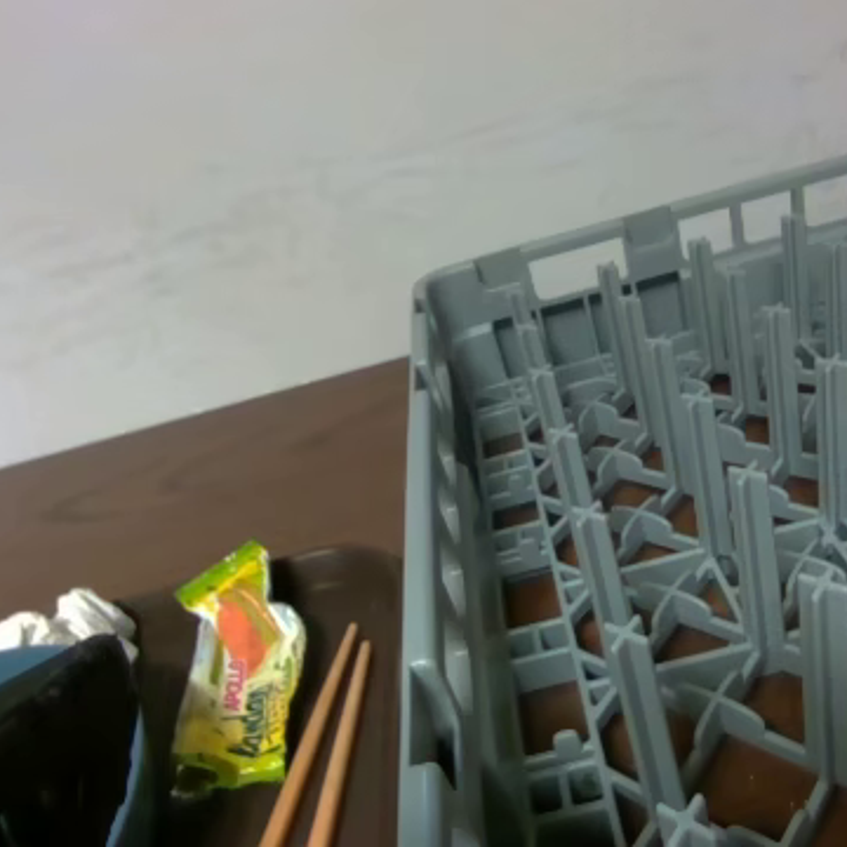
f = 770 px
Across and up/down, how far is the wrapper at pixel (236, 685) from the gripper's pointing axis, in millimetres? 117 left, 178 down
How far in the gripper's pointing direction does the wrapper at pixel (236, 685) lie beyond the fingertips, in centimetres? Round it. 19
